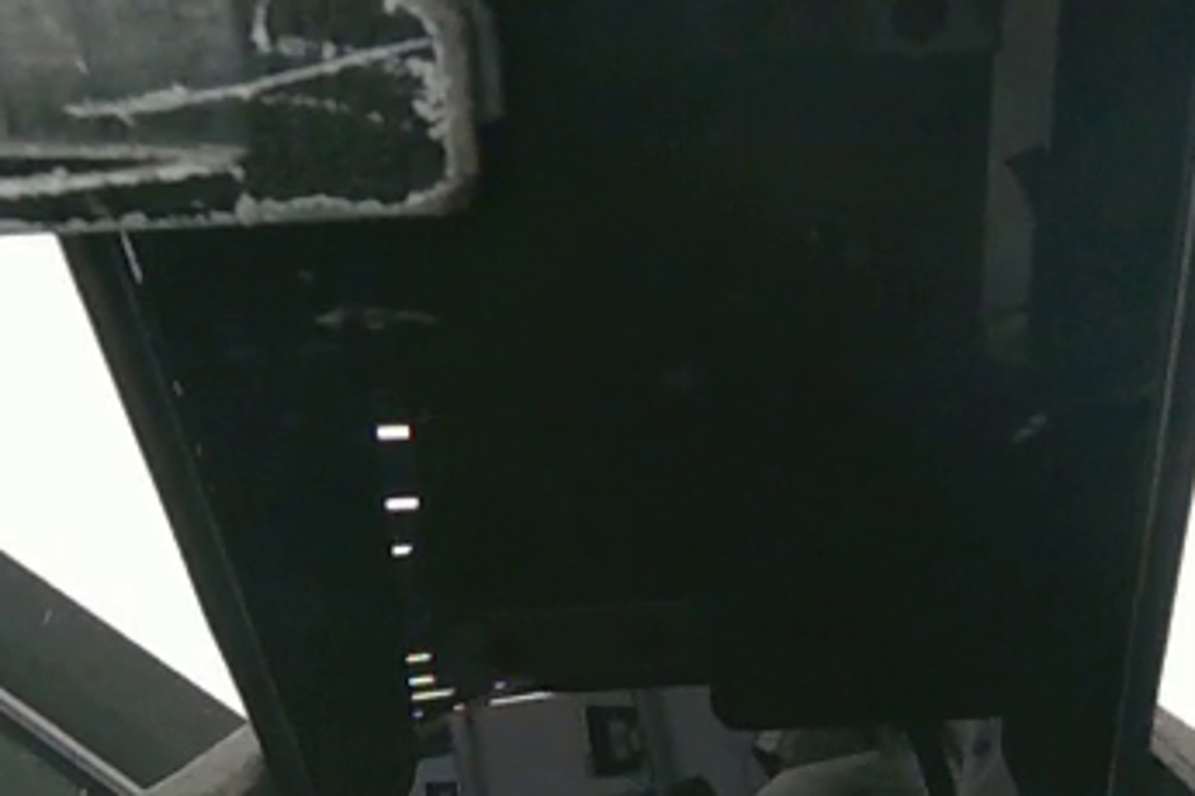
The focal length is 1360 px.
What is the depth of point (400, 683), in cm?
10.8
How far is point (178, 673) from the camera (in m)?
0.33
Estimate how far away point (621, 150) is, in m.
0.08
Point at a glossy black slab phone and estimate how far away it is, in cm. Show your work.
Pixel: (684, 517)
Edge pixels: (101, 332), (1188, 487)
Size in pixels = √((1188 - 101)² + (487 - 332)²) = 1098 px
True size ≈ 7.7 cm
Depth = focal length × true size / size in pixels = 1360 × 7.7 / 1098 = 9.5 cm
